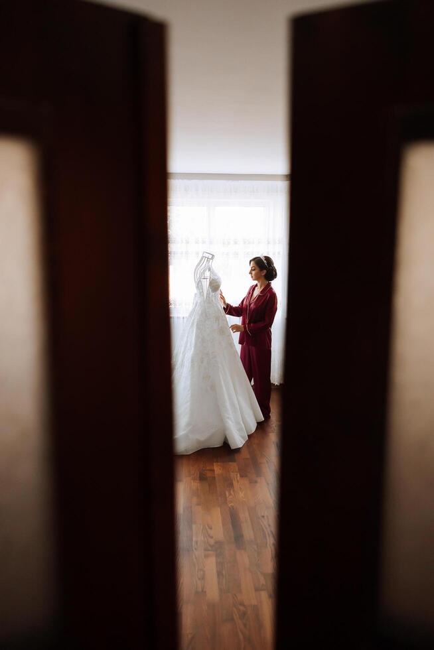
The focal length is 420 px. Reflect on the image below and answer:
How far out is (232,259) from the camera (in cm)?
514

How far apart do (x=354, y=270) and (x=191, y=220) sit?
14.5 ft

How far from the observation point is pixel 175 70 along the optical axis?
2.15m

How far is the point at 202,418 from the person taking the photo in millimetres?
3354

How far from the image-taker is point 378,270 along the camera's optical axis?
33.6 inches

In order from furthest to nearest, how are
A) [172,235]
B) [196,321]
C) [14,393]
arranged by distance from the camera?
1. [172,235]
2. [196,321]
3. [14,393]

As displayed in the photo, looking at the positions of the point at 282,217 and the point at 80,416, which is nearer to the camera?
the point at 80,416

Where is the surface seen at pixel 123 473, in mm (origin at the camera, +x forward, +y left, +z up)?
(923, 207, -330)

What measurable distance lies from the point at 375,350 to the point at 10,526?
86cm

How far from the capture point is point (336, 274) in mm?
864

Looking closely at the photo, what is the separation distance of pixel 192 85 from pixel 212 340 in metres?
1.83

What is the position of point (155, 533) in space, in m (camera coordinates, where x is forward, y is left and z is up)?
(0.96, 0.14, -0.48)

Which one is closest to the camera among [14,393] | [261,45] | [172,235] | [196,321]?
[14,393]

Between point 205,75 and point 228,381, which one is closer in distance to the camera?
point 205,75

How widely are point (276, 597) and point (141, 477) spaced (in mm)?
449

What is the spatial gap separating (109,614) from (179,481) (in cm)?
197

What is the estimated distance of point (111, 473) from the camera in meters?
0.91

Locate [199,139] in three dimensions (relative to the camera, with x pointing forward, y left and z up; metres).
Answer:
(3.46, 0.15, 1.54)

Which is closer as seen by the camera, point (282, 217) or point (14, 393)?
point (14, 393)

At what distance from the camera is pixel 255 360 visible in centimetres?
402

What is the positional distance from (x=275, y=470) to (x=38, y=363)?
8.28 ft

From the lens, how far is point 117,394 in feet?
2.93

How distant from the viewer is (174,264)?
5.14 metres
